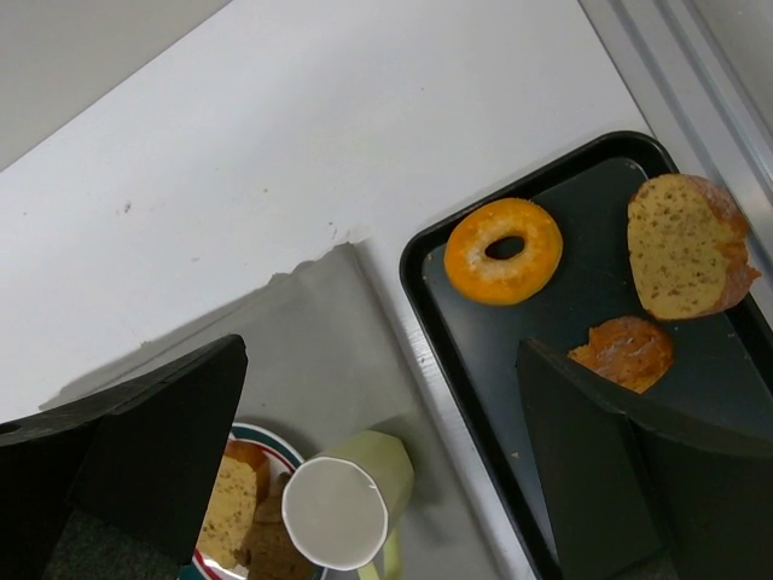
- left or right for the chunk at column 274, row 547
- Left
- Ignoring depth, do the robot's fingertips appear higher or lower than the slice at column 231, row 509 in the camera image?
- Higher
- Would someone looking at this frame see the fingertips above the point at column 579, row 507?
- Yep
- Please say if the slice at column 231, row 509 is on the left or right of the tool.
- Left
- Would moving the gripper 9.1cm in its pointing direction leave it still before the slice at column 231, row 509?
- Nope
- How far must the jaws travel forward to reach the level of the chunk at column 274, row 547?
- 0.011m
